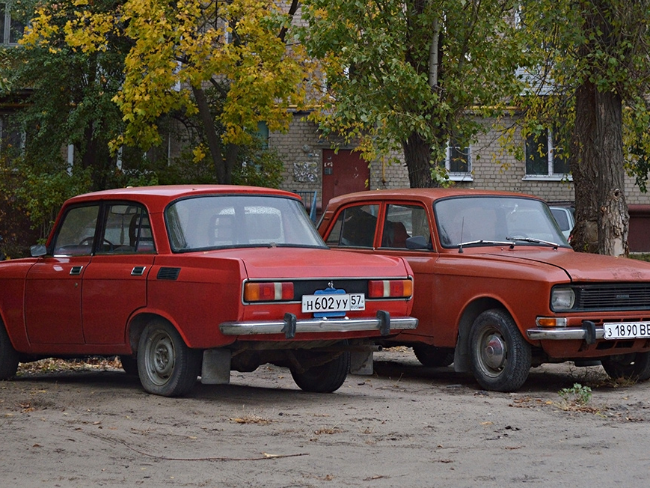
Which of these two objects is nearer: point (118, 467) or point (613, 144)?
point (118, 467)

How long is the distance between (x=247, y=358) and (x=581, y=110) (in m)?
8.57

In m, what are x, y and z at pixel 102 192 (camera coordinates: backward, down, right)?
(-9.08, -0.43, -1.87)

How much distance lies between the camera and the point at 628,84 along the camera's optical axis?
48.7 feet

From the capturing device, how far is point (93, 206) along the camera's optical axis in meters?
9.04

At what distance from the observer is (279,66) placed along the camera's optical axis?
23757 mm

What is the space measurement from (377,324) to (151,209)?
1.97 meters

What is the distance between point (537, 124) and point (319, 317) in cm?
1064

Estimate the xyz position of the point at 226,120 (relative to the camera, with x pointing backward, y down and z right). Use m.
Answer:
(-24.84, -2.85, -2.27)

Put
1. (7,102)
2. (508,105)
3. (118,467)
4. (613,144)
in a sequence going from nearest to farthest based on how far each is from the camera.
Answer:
(118,467)
(613,144)
(508,105)
(7,102)

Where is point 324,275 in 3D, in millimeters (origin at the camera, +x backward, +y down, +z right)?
(-7660, 220, -5)

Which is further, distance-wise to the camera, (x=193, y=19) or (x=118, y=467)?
(x=193, y=19)

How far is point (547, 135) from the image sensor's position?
23.7 metres

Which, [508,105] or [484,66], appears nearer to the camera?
[484,66]

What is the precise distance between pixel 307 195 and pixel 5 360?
23.8 metres

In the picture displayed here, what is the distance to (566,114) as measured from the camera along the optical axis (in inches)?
751

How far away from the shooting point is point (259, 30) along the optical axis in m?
23.8

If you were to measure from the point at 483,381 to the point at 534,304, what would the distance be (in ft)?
2.88

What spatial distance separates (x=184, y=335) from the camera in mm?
7725

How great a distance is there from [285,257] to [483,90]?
9.34m

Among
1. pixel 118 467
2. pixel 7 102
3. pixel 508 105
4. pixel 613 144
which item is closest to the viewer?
pixel 118 467

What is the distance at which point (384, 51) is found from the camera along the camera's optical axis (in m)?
15.6

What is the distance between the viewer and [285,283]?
747cm
